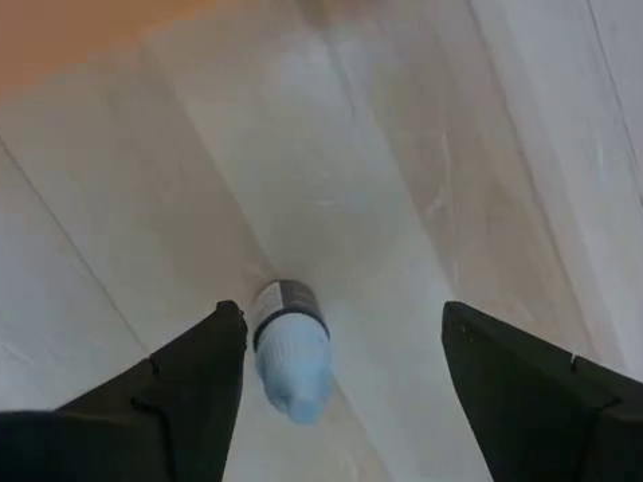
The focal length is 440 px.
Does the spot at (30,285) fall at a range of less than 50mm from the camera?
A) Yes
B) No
B
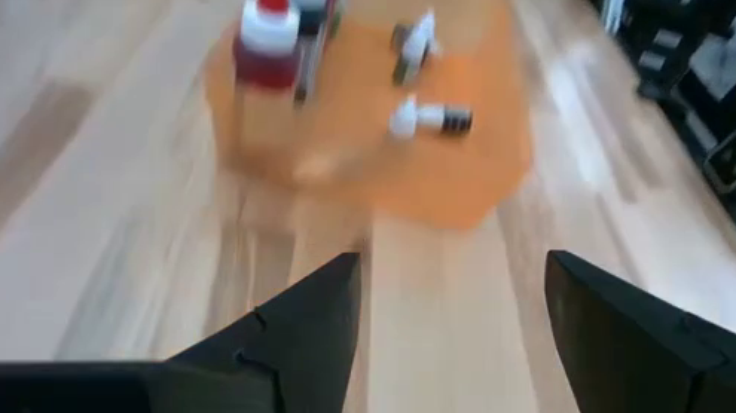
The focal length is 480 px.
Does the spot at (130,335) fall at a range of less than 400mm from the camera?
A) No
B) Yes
B
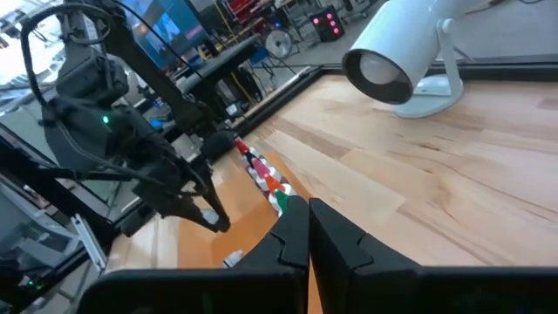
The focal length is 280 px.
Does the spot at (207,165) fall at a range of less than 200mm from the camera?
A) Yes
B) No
B
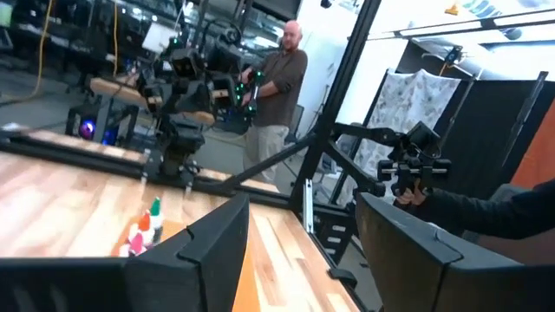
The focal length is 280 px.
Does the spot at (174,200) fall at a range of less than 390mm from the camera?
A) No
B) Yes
A
